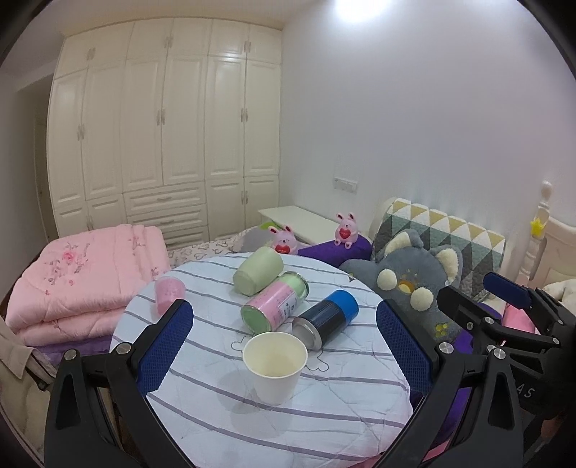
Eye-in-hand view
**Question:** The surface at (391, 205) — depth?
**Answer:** 1.09 m

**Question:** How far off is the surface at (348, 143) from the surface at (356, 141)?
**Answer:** 0.08 m

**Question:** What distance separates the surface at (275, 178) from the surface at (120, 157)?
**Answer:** 1.59 m

